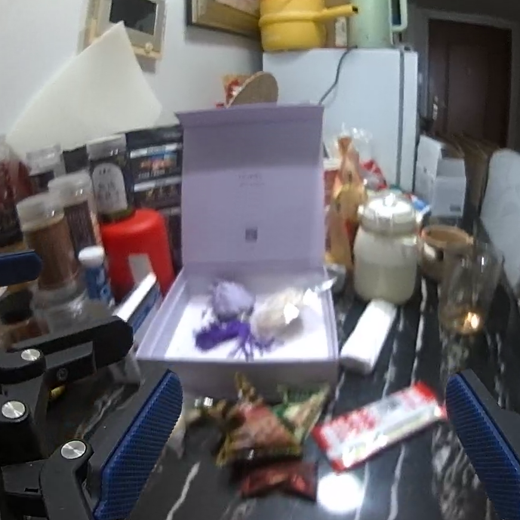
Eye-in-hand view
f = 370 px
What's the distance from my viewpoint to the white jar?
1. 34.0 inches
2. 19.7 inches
2
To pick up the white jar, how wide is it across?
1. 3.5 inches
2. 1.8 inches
1
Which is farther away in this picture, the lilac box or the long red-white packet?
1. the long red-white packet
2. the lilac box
2
